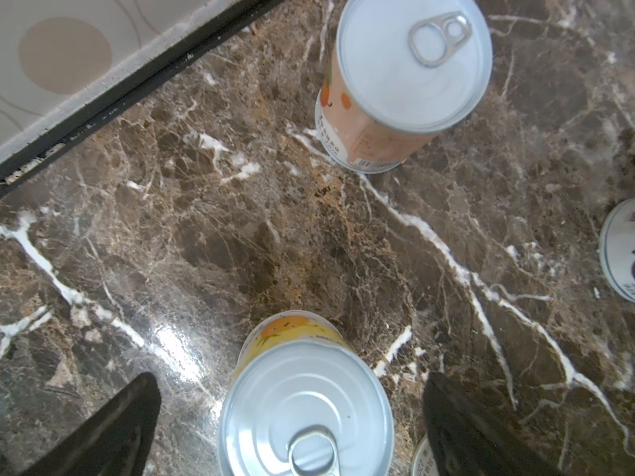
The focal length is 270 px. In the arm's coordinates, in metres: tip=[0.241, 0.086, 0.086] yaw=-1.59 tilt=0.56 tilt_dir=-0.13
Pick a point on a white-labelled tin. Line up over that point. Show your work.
White-labelled tin: pixel (407, 76)
Going straight down, the gripper lands at: (283, 369)
Error right in the image ≈ 0.059 m
Error up in the image ≈ 0.124 m
Image right, in the arm's axes = (cos(yaw), sin(yaw)) = (cos(-1.59), sin(-1.59)) = (-0.019, -1.000)
Image up, in the arm's axes = (-sin(yaw), cos(yaw)) = (1.000, -0.019)
Move = error right * image right + error up * image up = 0.059 * (-0.019, -1.000) + 0.124 * (1.000, -0.019) = (0.123, -0.061) m
Target = tip + move = (0.241, 0.086) + (0.123, -0.061) = (0.364, 0.025) m
Length of the move = sqrt(0.123^2 + (-0.061)^2) = 0.137 m
Lined up to begin with (within 0.02 m)? 0.137 >= 0.02, so no
